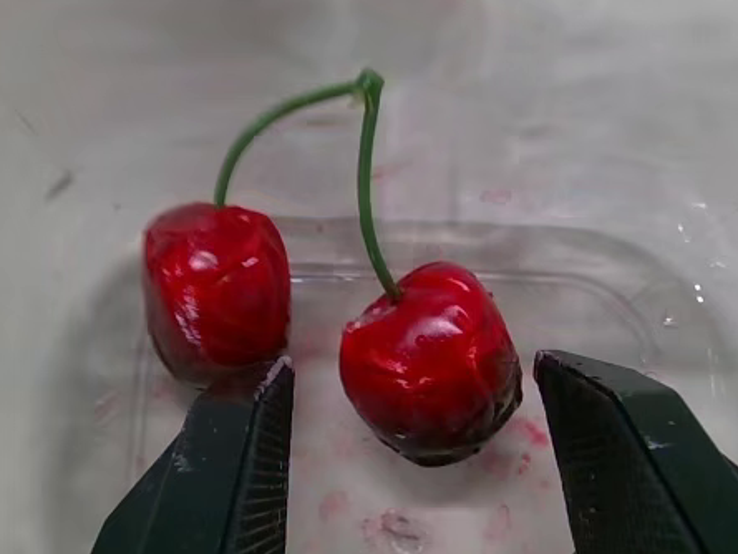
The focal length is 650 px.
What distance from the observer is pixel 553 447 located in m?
0.107

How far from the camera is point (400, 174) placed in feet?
0.424

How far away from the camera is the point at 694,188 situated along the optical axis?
0.434 feet

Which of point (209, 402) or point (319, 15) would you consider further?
point (319, 15)

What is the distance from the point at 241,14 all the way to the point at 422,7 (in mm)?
38

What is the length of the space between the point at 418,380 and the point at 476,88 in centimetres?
6.9

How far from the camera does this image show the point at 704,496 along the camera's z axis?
0.063m

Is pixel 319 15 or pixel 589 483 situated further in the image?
pixel 319 15

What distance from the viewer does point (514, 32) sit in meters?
0.140

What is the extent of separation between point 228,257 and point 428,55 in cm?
6.2

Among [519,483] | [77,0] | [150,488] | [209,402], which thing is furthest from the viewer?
[77,0]

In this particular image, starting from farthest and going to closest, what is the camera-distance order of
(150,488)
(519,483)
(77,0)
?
(77,0), (519,483), (150,488)

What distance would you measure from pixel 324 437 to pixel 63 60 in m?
0.090

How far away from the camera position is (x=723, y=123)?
137mm

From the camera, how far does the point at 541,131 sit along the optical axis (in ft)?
0.441

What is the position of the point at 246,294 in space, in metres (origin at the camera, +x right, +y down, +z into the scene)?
(-0.020, 0.003, 0.107)

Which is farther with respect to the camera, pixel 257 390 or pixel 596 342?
pixel 596 342

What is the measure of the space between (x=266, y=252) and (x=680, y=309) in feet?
0.261

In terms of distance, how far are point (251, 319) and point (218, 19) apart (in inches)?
2.51

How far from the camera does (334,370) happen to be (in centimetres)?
11.7

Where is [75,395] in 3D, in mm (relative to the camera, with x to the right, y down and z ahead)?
(-52, 21, 112)

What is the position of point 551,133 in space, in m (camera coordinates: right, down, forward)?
(0.037, -0.029, 0.134)

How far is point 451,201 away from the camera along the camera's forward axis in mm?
129
